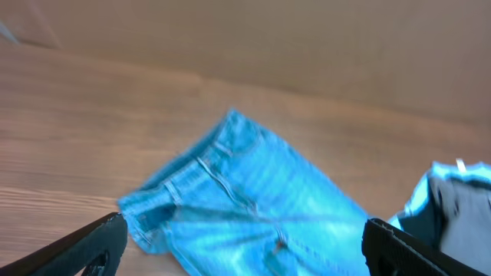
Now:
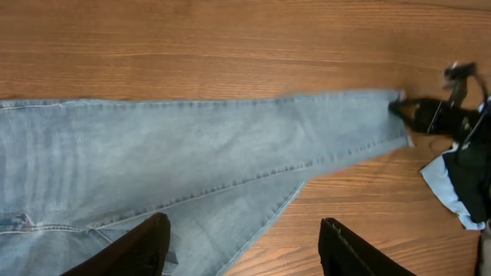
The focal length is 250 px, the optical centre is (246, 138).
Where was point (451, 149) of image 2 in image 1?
[403, 209]
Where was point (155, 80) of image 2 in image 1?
[165, 137]
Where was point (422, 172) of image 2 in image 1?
hidden
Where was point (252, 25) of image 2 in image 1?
[242, 107]
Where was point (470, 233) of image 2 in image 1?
out of view
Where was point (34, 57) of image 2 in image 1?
[77, 113]
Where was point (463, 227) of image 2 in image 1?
out of view
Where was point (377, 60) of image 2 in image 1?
[337, 139]
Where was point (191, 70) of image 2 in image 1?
[193, 133]
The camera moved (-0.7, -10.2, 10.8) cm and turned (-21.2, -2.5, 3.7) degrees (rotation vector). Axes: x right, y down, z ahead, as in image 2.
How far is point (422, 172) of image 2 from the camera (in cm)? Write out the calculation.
Match in image 1: hidden, so can't triangulate
Estimated depth: about 53.7 cm
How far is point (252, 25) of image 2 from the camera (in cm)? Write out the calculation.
Match in image 1: (242, 107)
Lens distortion: small
With the camera's turn undone = (242, 107) rotated by (21.2, 2.5, -3.7) degrees = (248, 4)
Parallax in y = 4 - 25 = -21 px
Pixels from centre = 4 - 138 = -134 px
Depth = (focal length * move down - pixels from centre * move ahead) / parallax = (250 * (-10.2) - (-134) * 10.8) / (-21) = (-2550 - (-1447.2)) / (-21) = -1102.8 / (-21) = 52.5 cm
